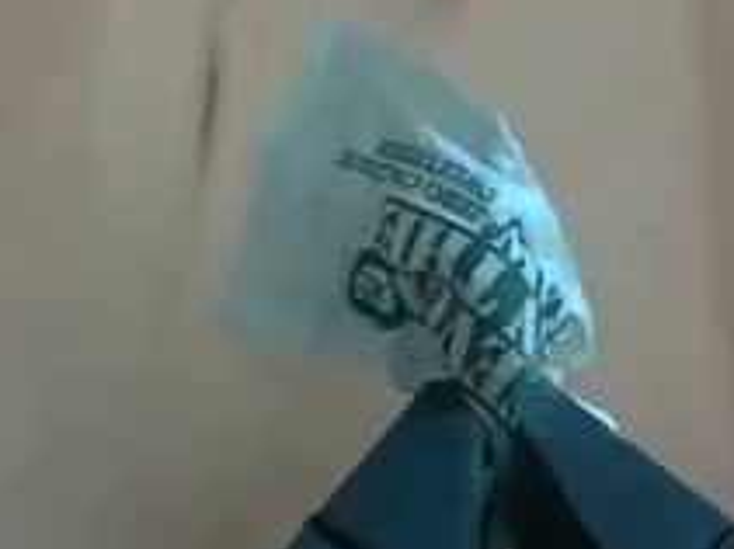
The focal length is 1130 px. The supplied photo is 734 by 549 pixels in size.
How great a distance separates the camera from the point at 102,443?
0.123 m

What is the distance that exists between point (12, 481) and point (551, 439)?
2.39 inches

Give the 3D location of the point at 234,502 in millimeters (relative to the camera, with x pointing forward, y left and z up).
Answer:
(123, 14, -24)

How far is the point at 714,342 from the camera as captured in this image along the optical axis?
13.7 centimetres

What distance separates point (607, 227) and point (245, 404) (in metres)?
0.050

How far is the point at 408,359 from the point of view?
0.112 metres

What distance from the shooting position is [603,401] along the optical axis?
133 millimetres

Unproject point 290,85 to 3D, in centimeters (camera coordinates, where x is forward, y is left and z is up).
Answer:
(13.6, 0.9, 2.3)

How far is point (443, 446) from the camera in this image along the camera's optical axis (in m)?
0.090

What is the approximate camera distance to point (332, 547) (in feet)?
0.240

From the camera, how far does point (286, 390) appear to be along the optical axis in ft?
0.418

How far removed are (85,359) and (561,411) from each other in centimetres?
5.5

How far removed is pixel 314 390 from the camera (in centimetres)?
12.8

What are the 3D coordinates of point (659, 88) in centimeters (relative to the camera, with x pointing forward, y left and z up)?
(14.7, -3.8, 2.4)

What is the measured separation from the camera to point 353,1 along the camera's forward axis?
14.4cm
